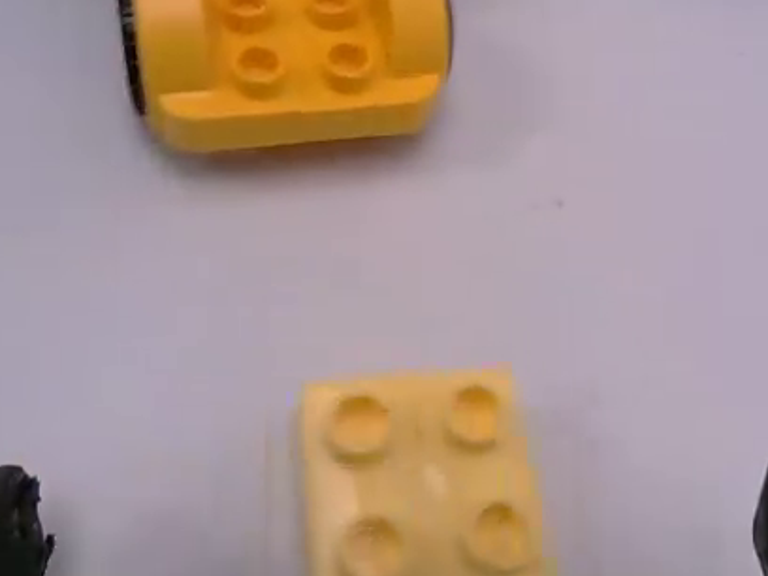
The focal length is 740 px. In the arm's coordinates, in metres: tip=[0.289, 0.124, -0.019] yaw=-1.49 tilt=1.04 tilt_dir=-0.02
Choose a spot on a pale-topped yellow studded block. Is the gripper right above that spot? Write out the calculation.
Pale-topped yellow studded block: pixel (432, 565)
Going straight down, the gripper lands at: (392, 514)
Offset right in the image ≈ 0.005 m
Offset up in the image ≈ -0.006 m
Image right, in the arm's axes = (cos(yaw), sin(yaw)) = (cos(-1.49), sin(-1.49)) = (0.081, -0.997)
Image up, in the arm's axes = (-sin(yaw), cos(yaw)) = (0.997, 0.081)
Move = offset right * image right + offset up * image up = 0.005 * (0.081, -0.997) + (-0.006) * (0.997, 0.081) = (-0.006, -0.005) m
Target = tip + move = (0.289, 0.124) + (-0.006, -0.005) = (0.283, 0.119) m
Length of the move = sqrt((-0.006)^2 + (-0.005)^2) = 0.008 m
Lined up (within 0.02 m)? 0.008 < 0.02, so yes
